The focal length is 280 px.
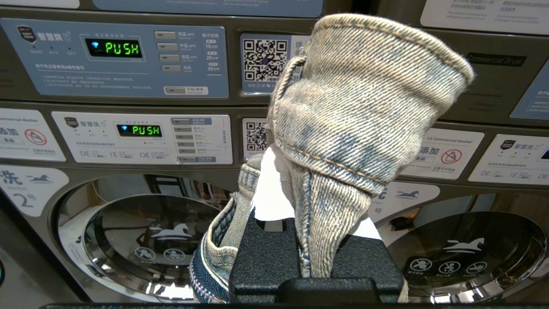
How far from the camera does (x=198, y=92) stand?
41.7cm

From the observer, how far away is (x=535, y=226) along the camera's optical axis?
607 mm

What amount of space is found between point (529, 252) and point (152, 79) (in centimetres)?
92.2

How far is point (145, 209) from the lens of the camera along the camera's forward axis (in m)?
0.611

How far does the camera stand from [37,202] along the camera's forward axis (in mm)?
570

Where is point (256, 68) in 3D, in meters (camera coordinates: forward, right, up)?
(0.404, -0.028, 0.126)

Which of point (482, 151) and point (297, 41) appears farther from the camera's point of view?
point (482, 151)

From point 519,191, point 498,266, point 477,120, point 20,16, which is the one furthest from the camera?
point 498,266

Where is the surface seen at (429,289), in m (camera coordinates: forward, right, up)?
(0.776, 0.437, -0.381)

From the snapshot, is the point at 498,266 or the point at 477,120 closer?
the point at 477,120

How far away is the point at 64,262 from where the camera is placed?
0.731m

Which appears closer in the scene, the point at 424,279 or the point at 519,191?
the point at 519,191

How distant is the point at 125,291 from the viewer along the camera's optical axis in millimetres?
788

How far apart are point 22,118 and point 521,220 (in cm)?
97.2

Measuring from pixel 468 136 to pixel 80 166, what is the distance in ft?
2.207

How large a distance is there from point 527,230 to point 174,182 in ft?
2.573

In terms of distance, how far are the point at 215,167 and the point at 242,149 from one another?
6.4 cm

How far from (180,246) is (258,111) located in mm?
434

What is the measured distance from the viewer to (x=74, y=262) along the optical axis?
2.333ft

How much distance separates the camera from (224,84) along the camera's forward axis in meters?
0.413

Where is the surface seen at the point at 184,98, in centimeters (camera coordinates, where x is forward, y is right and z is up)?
(42.2, -13.7, 8.6)

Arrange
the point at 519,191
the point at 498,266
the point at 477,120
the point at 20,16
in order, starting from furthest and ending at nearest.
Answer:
1. the point at 498,266
2. the point at 519,191
3. the point at 477,120
4. the point at 20,16

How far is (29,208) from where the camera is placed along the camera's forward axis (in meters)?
0.584
